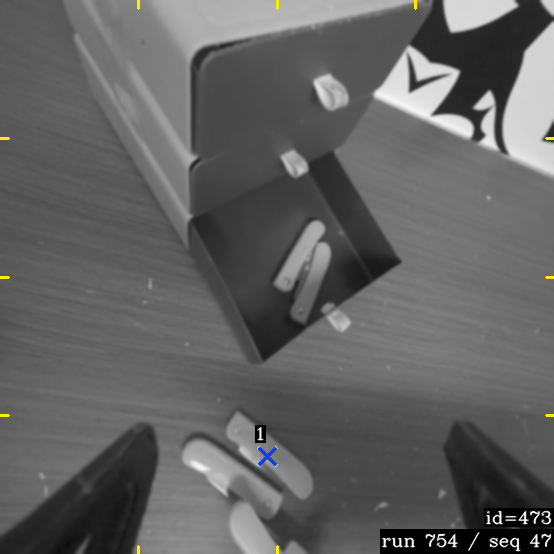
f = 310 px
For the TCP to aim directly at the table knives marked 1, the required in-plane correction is 2.6 cm to the left and 18.4 cm down.
